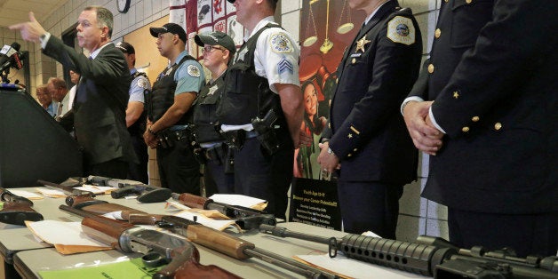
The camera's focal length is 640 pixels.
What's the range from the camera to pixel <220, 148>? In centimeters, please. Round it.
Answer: 402 cm
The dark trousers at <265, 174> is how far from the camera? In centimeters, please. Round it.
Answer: 342 cm
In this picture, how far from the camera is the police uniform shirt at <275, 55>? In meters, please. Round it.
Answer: 3.38 m
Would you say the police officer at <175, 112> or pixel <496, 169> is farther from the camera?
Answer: The police officer at <175, 112>
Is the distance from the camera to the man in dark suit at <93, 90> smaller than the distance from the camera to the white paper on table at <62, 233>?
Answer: No
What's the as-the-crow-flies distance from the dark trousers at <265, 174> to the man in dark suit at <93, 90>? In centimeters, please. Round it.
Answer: 116 cm
